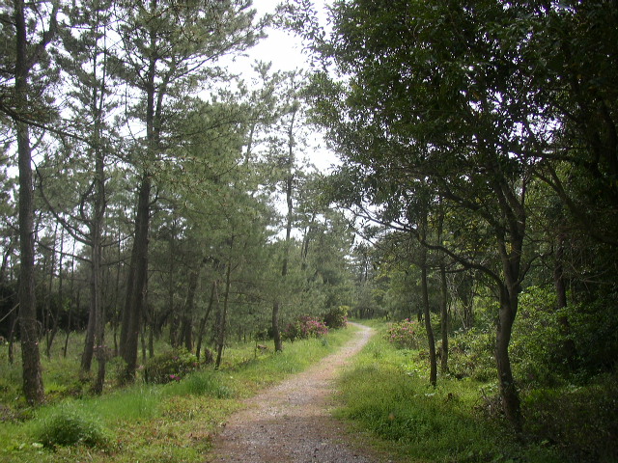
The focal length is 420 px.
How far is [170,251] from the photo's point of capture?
48.7ft

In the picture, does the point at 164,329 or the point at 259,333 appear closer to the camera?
the point at 259,333

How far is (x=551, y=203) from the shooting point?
6418 mm

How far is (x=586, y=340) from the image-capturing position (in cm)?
777

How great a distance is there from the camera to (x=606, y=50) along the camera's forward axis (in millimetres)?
3564

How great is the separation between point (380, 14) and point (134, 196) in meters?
11.4

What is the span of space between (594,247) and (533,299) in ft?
14.5

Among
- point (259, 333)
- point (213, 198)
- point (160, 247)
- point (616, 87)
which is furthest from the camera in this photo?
point (259, 333)

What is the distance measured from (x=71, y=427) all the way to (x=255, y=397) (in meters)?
4.73

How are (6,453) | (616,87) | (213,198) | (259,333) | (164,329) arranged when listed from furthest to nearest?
(164,329) → (259,333) → (213,198) → (6,453) → (616,87)

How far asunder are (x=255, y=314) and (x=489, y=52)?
13.0 m

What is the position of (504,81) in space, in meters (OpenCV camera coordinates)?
(2.07, -1.59, 4.49)

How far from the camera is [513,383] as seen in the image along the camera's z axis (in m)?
6.16

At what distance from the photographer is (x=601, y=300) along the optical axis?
25.3 ft

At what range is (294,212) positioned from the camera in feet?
59.0

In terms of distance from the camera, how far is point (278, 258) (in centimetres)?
1580

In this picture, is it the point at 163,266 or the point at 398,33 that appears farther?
the point at 163,266

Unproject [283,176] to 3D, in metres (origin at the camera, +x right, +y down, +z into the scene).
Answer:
(-0.85, -1.84, 14.06)

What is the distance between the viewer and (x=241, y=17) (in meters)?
10.0

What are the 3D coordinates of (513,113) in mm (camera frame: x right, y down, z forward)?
(2166, -1255, 4504)

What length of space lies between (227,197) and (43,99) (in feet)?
12.9

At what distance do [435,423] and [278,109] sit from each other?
8064 millimetres
